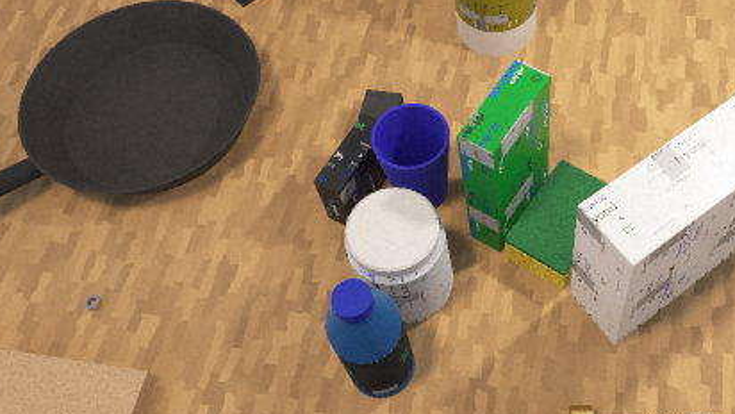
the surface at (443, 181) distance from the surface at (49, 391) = 37.9 centimeters
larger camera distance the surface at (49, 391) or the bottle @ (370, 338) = the surface at (49, 391)
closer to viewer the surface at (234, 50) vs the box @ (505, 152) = the box @ (505, 152)
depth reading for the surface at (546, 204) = 78.8 centimeters
